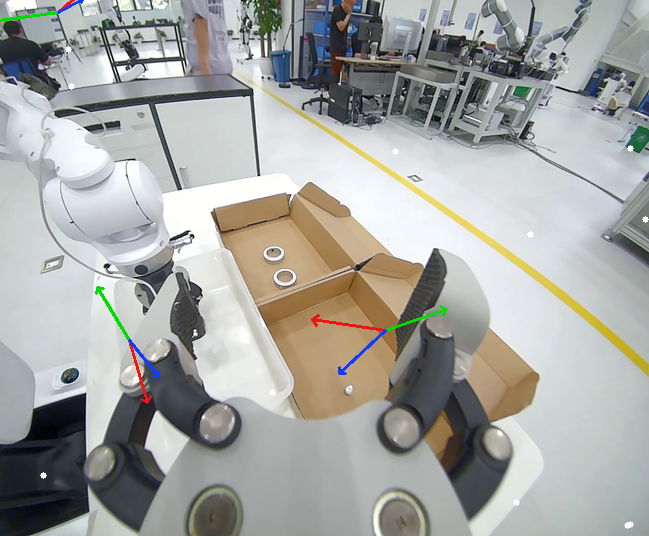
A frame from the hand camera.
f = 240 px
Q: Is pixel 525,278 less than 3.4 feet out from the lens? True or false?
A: False.
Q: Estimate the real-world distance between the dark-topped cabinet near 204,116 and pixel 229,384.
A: 3.2 feet.
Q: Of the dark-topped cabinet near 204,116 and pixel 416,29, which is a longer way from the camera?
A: Pixel 416,29.
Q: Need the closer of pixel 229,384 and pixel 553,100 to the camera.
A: Pixel 229,384.
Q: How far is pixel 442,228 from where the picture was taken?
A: 6.1 feet.
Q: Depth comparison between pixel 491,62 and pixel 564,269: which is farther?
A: Pixel 491,62.
